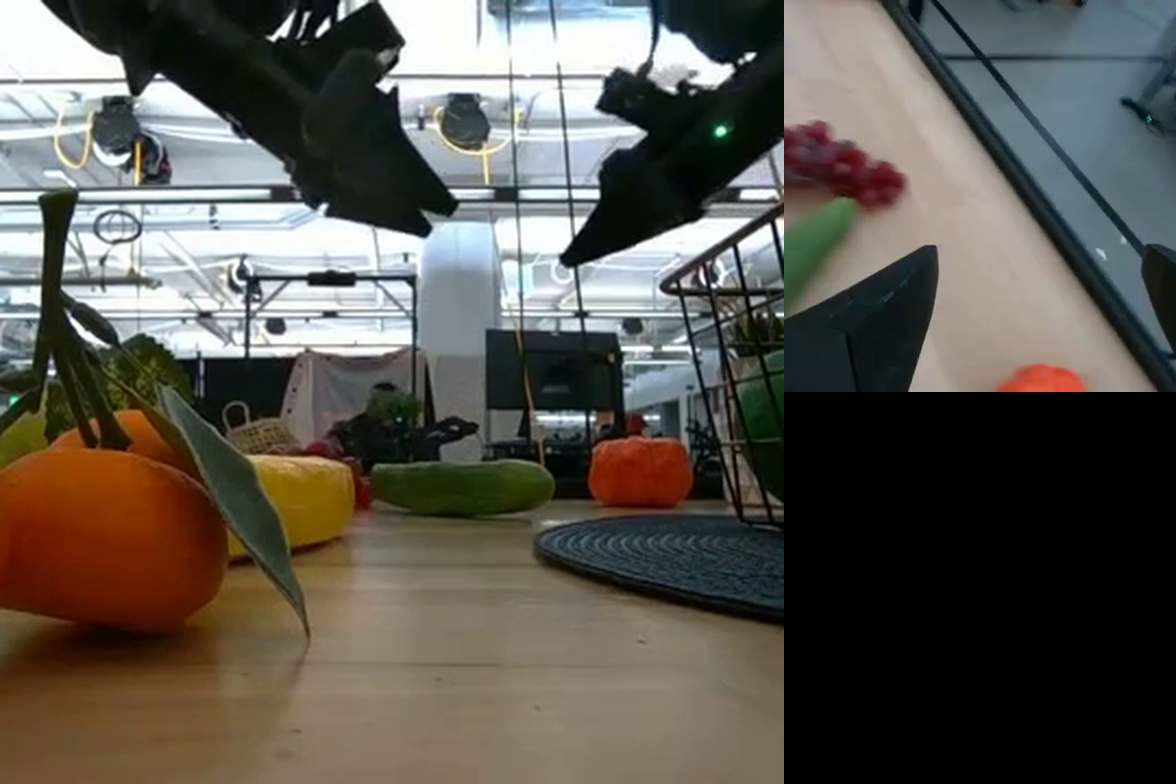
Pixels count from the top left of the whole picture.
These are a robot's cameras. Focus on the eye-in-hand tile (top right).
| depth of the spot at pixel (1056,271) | 34.9 centimetres |
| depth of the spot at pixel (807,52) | 44.2 centimetres |
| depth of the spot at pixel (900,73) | 47.6 centimetres |
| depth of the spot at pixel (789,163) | 29.5 centimetres |
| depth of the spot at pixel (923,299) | 9.3 centimetres |
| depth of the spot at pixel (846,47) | 47.3 centimetres |
